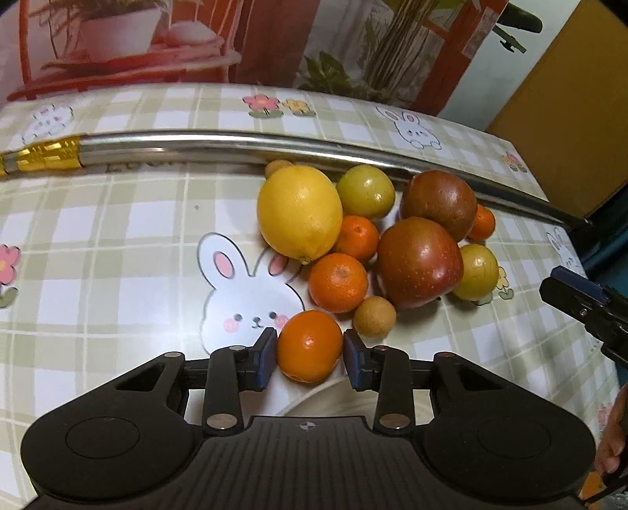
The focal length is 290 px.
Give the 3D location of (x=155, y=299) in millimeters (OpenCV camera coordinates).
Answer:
(-97, 22, 168)

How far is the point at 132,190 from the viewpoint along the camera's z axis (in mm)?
198

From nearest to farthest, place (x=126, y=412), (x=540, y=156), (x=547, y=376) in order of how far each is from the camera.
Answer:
(x=126, y=412) → (x=547, y=376) → (x=540, y=156)

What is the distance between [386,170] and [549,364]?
0.934 feet

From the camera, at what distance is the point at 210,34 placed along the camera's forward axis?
14.37 inches

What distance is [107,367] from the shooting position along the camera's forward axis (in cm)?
14.0

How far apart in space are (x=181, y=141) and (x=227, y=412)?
0.212m

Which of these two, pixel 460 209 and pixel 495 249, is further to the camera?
pixel 495 249

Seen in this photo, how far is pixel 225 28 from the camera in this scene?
363mm

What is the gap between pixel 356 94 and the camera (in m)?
0.558

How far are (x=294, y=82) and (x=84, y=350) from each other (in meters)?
0.569

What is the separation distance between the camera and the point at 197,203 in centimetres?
20.8

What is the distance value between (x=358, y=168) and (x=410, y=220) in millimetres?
62

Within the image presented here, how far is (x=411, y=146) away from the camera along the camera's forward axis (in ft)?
1.100

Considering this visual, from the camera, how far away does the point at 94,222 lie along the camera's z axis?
177 mm

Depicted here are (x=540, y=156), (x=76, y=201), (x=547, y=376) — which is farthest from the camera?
(x=540, y=156)

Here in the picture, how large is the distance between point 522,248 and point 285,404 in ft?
1.116

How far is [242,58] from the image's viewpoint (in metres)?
0.430

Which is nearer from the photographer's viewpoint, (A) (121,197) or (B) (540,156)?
(A) (121,197)

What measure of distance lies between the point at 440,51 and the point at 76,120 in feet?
2.213

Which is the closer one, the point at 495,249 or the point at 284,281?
the point at 284,281

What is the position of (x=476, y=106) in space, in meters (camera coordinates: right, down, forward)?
(0.594, -0.560, 0.803)

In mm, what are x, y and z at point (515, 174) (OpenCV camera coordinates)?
(369, -161, 411)
